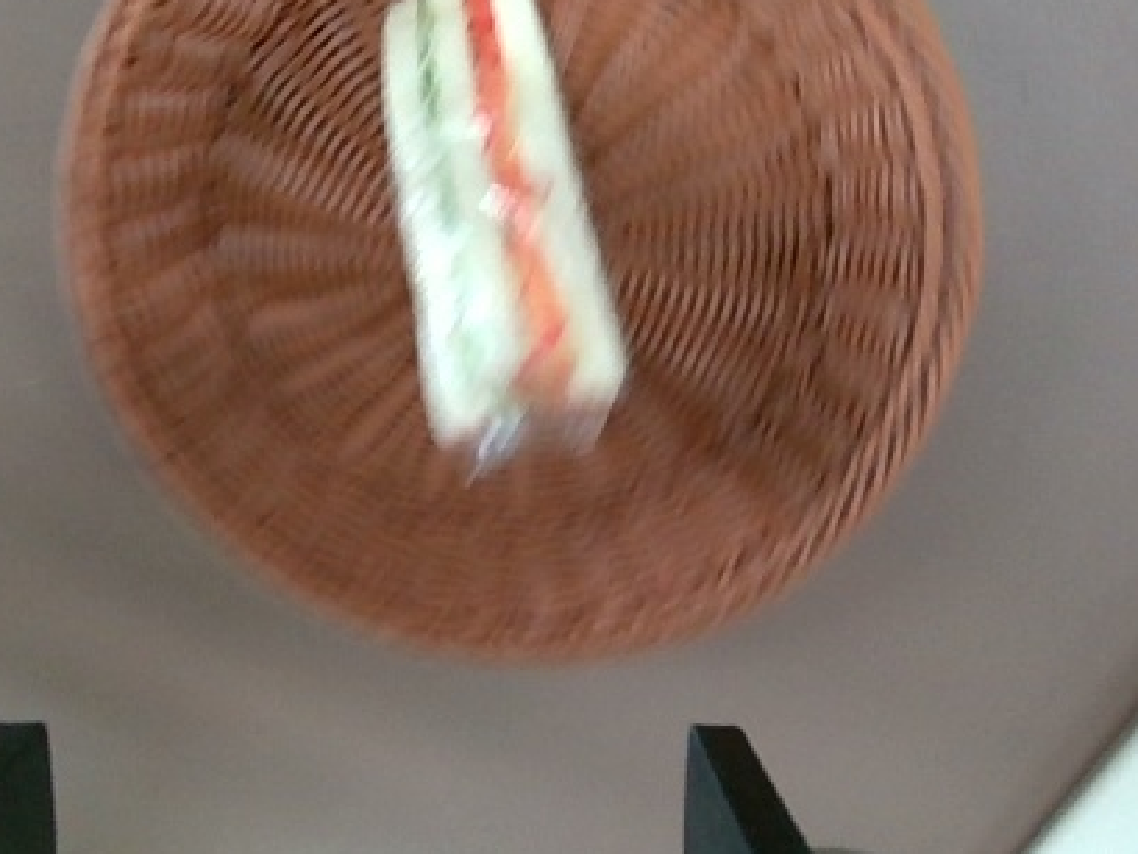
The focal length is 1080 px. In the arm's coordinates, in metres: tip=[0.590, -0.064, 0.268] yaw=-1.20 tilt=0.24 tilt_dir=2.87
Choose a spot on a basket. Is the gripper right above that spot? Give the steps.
Basket: pixel (769, 118)
Where the gripper would land: (479, 426)
Error right in the picture ≈ 0.082 m
Error up in the picture ≈ 0.067 m
Picture right, in the arm's axes = (cos(yaw), sin(yaw)) = (cos(-1.20), sin(-1.20)) = (0.362, -0.932)
Picture up, in the arm's axes = (-sin(yaw), cos(yaw)) = (0.932, 0.362)
Move = error right × picture right + error up × picture up = 0.082 × (0.362, -0.932) + 0.067 × (0.932, 0.362) = (0.092, -0.052) m
New position = tip + move = (0.590, -0.064) + (0.092, -0.052) = (0.682, -0.116) m
Length of the move = √(0.092² + (-0.052)²) = 0.106 m
Lined up (within 0.02 m)? 0.106 ≥ 0.02, so no
